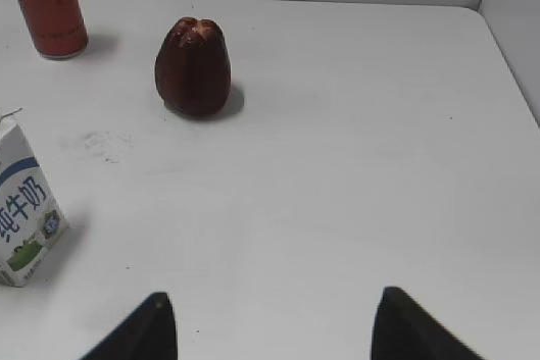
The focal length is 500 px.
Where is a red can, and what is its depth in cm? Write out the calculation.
Position in the image: (53, 22)
Edges: (30, 33), (83, 18)
Apparent size = sqrt((83 - 30)**2 + (33 - 18)**2) = 55 px
Actual size ~ 5.2 cm
Distance from the camera = focal length * actual size / apparent size = 500 * 5.2 / 55 = 47.3 cm
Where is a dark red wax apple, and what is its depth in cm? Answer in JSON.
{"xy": [193, 66], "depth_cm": 39.4}
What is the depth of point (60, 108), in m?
0.451
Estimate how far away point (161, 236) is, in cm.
35.9
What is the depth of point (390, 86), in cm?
46.5
